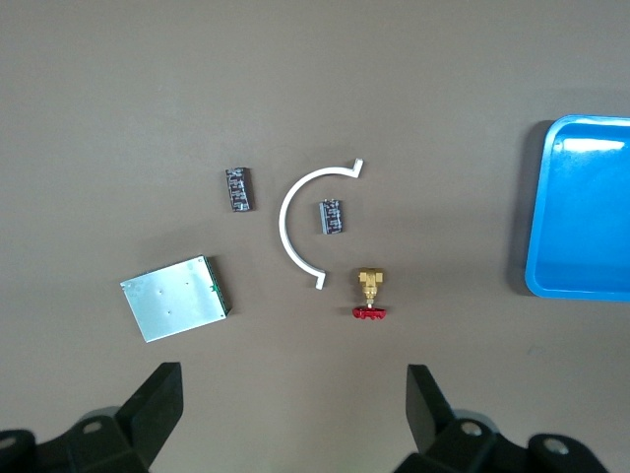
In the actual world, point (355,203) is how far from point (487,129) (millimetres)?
220
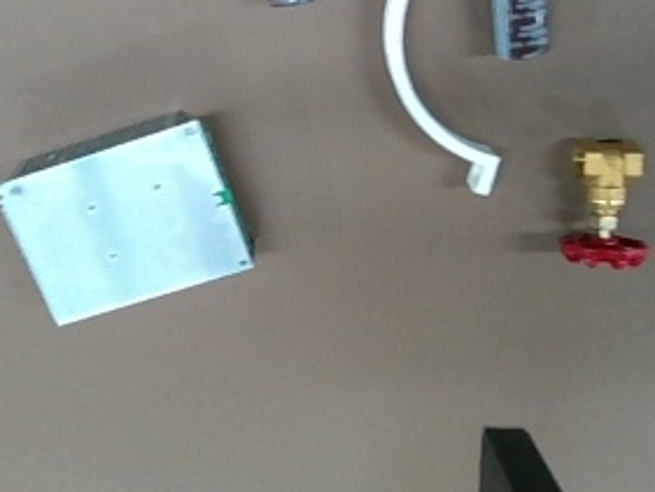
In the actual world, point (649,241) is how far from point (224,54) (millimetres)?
295
